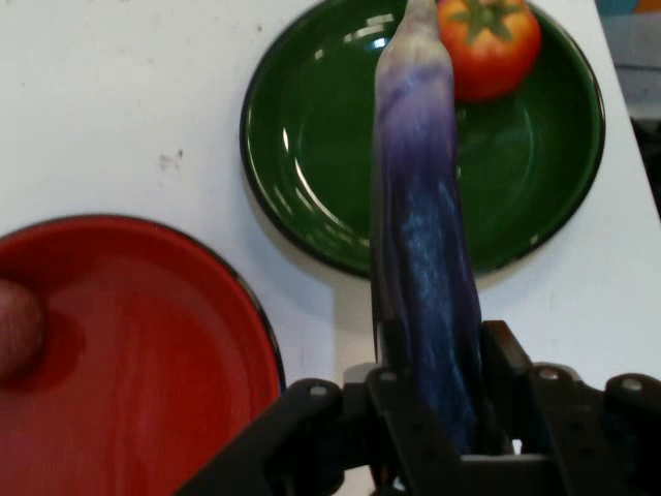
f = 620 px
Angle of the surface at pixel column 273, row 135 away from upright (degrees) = 41
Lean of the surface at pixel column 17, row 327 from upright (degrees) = 29
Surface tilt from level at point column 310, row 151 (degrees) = 6
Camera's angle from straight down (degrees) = 21
